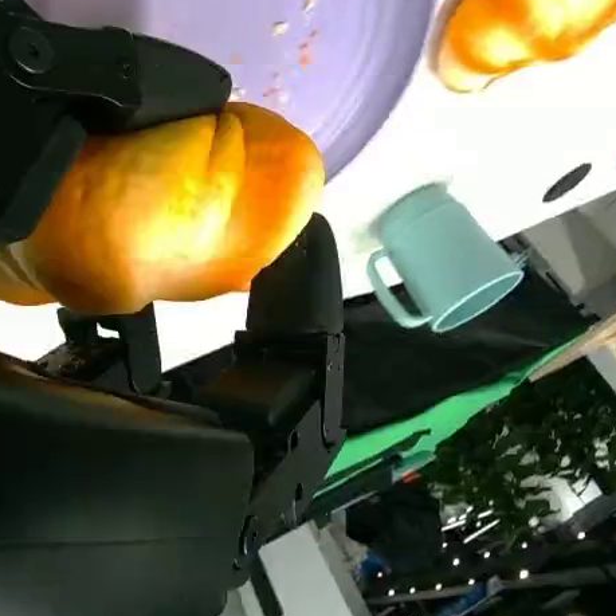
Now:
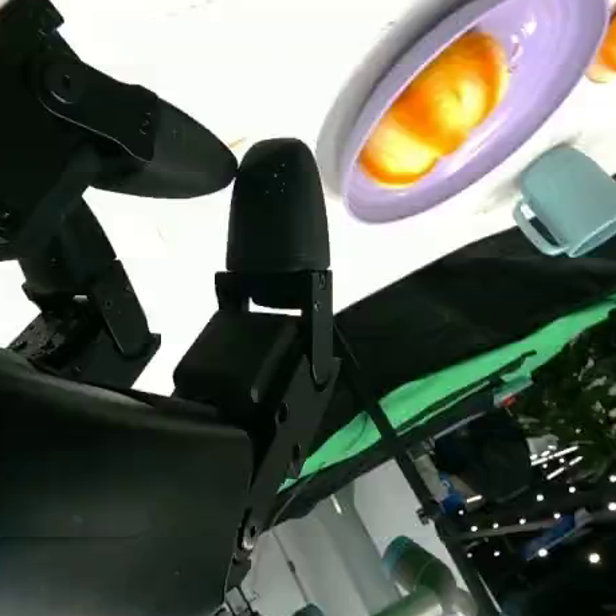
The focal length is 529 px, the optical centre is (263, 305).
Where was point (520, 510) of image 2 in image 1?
[435, 575]
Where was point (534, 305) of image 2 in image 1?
[425, 380]
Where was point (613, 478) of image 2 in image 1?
[525, 545]
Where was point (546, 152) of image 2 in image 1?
[410, 194]
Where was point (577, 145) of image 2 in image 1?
[453, 191]
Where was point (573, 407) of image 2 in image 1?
[487, 475]
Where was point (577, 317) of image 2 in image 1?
[473, 395]
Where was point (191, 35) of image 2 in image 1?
out of view
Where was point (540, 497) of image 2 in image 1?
[456, 561]
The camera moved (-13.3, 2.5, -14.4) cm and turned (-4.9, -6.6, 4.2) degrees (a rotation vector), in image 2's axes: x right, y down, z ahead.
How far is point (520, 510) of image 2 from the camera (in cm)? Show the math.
In image 1: (435, 575)
Lens distortion: small
Corrected for the turn = (435, 575) rotated by (4.9, 6.6, -4.2) degrees = (515, 516)
Parallax in y = 516 - 510 = 6 px, too small to triangulate
Depth by eye ≈ 530.4 cm
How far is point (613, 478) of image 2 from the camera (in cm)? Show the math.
In image 1: (525, 545)
Lens distortion: small
Corrected for the turn = (525, 545) rotated by (4.9, 6.6, -4.2) degrees = (611, 484)
Parallax in y = 484 - 478 = 6 px, too small to triangulate
Depth by eye ≈ 473.5 cm
